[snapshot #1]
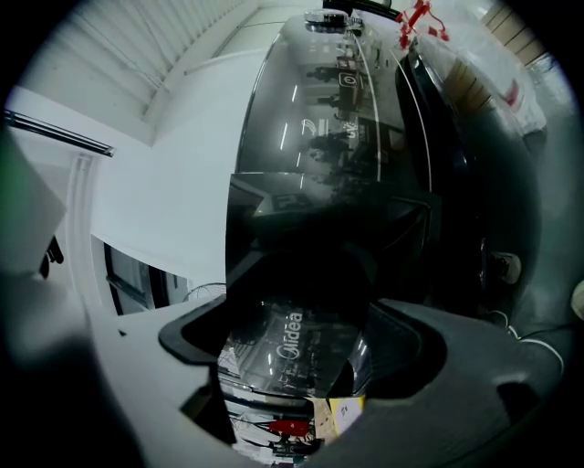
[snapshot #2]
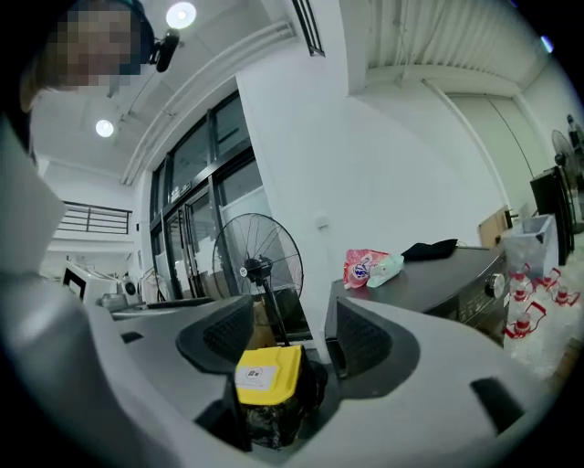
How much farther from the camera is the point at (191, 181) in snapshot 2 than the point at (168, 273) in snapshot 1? 108.9 cm
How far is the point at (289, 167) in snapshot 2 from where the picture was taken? 121.6 cm
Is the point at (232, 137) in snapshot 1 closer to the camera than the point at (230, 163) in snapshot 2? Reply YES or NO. YES
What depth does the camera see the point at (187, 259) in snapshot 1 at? 88.0 cm
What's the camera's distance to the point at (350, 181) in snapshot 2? 104.3 cm
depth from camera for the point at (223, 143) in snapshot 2 210.7 cm
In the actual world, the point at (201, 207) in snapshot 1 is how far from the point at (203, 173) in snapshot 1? 24.5 cm
